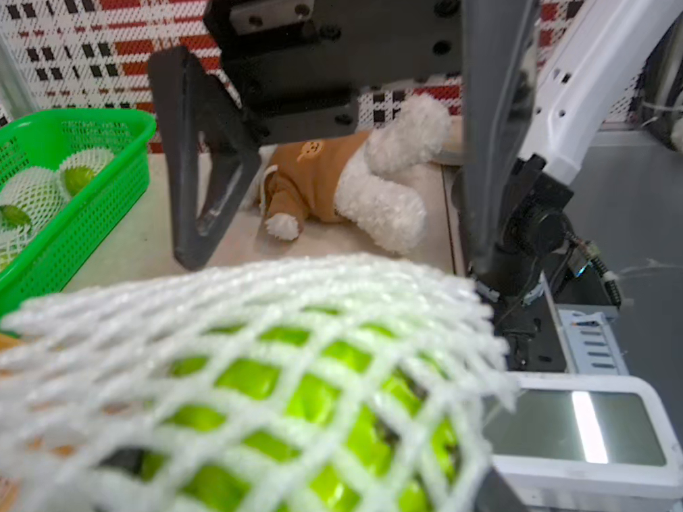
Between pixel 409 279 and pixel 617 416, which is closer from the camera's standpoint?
pixel 409 279

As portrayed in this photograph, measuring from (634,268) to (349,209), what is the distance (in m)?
0.299

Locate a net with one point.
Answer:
(232, 329)

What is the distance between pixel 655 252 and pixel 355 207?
31.9 cm

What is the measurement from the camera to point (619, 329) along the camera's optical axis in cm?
46.4

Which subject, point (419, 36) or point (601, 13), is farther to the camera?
point (601, 13)

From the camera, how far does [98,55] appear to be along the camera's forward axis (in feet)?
2.255

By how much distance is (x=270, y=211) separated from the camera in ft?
1.791

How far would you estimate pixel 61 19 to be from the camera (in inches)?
25.67

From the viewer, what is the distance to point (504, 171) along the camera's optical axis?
0.141 meters

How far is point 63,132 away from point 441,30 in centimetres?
72.4

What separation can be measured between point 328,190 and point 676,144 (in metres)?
0.472

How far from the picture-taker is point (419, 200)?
0.501 m

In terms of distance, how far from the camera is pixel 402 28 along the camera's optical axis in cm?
15.9

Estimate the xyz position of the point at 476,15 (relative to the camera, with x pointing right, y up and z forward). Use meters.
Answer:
(0.040, 0.069, 0.137)

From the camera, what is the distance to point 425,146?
1.736 feet

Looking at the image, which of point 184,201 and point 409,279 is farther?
point 184,201

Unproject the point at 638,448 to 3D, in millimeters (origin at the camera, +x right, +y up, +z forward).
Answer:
(190, -114, 339)
